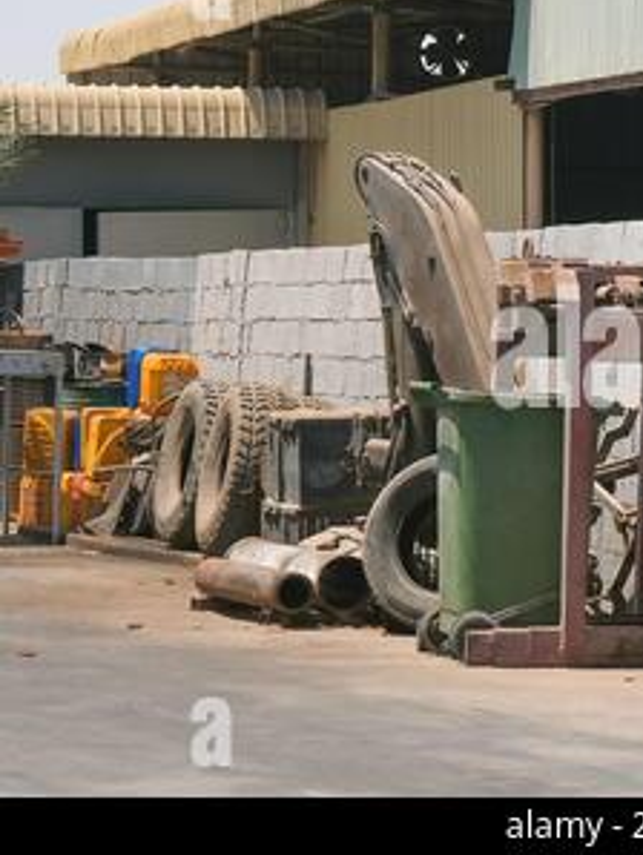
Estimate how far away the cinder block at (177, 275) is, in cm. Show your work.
Edge pixels: (155, 271), (196, 271)
Actual size ≈ 35.8 cm
Size in pixels = 196 - 155 = 41 px
Focal length ≈ 2790 px
Depth = focal length × actual size / size in pixels = 2790 × 35.8 / 41 = 2436.1 cm
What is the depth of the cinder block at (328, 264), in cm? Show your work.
Edge pixels: (302, 250), (349, 250)
Actual size ≈ 34.5 cm
Size in pixels = 349 - 302 = 47 px
Depth = focal length × actual size / size in pixels = 2790 × 34.5 / 47 = 2048.0 cm
